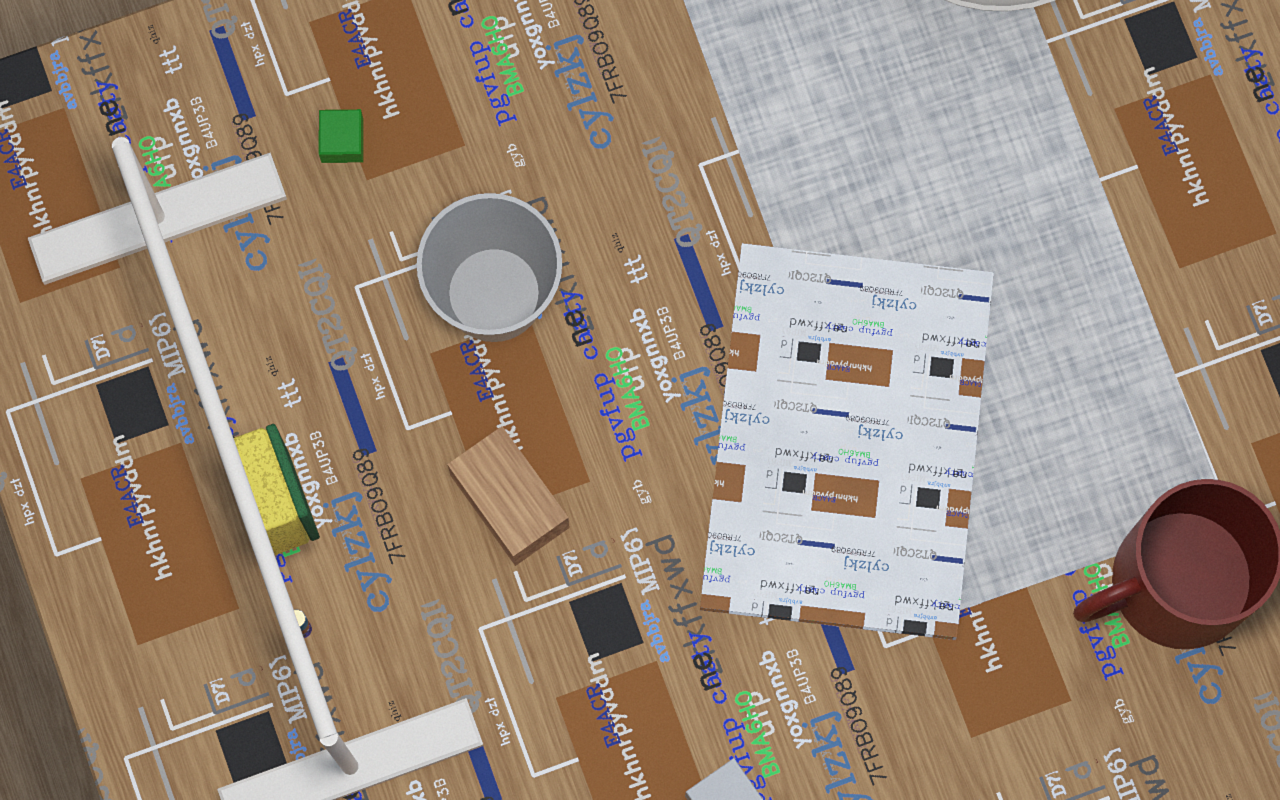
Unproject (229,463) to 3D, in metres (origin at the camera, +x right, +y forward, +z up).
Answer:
(-0.233, 2.067, -0.036)

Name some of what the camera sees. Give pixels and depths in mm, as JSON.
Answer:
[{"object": "cup", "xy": [489, 265], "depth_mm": 2271}, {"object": "sponge", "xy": [276, 489], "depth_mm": 2080}]

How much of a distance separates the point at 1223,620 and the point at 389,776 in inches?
20.00

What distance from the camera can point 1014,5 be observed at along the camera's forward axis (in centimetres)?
226.1

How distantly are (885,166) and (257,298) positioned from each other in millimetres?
403

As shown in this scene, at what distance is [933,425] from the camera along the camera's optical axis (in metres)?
2.243

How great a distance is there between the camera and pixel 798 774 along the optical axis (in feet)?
7.258

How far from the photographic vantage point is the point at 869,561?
2226 millimetres

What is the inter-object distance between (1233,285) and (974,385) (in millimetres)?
178

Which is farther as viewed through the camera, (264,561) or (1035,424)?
(1035,424)

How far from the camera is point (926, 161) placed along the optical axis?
7.512 ft

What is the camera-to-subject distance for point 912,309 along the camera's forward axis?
225.8 cm

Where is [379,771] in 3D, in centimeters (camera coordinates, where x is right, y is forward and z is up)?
(-15.8, 220.0, -22.5)

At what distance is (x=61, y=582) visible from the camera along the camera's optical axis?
2.234m

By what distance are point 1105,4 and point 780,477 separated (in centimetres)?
37.3

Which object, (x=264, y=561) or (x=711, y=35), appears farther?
(x=711, y=35)

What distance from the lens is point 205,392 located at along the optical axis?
2075 mm
